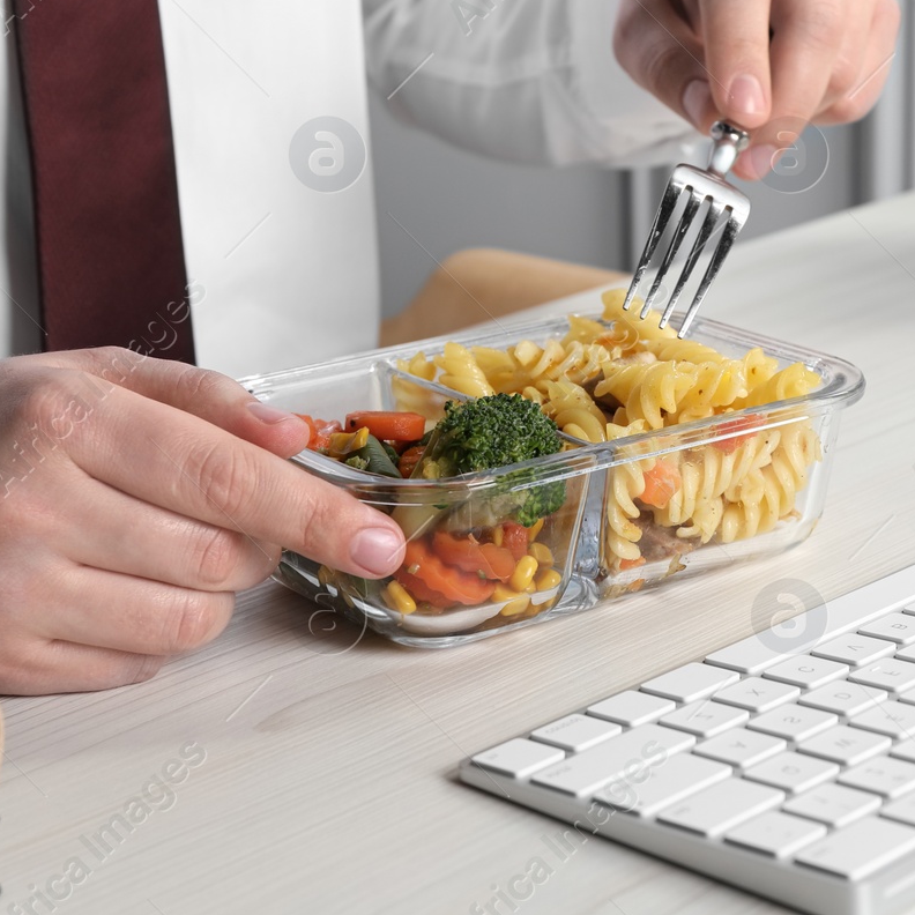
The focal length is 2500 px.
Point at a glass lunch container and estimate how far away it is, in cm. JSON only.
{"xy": [595, 478], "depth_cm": 74.5}
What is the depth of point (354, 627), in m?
0.76
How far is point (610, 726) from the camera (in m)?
0.69
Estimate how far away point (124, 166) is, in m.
1.04
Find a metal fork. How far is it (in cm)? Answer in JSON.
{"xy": [693, 208], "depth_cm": 86.9}
